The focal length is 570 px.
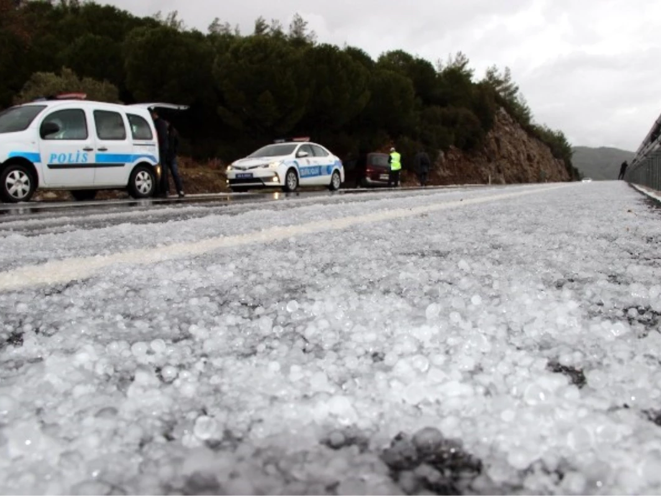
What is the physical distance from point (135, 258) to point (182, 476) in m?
1.58

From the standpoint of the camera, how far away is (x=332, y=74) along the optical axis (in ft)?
88.9

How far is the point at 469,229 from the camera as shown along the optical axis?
10.2 feet

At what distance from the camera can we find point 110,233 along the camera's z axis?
3082mm

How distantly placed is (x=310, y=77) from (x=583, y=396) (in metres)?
26.6

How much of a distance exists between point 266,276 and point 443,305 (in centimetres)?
62

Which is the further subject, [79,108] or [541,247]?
[79,108]

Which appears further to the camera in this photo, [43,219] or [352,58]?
[352,58]

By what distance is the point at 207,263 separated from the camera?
6.41 feet

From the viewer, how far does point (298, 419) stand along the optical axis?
0.73 m

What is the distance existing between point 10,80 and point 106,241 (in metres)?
25.2

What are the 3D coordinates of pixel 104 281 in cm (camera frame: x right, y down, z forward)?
(-64, 10, 164)

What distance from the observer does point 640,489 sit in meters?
0.55

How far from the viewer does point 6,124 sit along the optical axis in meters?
8.49

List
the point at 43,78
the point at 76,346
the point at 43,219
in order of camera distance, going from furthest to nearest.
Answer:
1. the point at 43,78
2. the point at 43,219
3. the point at 76,346

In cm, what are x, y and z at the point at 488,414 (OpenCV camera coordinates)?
(20, 21, 71)

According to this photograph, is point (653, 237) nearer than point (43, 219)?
Yes

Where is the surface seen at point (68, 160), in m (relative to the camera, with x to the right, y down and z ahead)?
(-4.00, -1.34, 8.81)

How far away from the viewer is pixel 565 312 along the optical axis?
3.85ft

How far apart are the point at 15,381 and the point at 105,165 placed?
9.20m

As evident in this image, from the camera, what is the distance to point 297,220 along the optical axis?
3.82 meters

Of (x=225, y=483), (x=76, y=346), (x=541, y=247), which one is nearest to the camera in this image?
(x=225, y=483)

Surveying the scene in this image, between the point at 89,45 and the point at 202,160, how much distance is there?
790cm
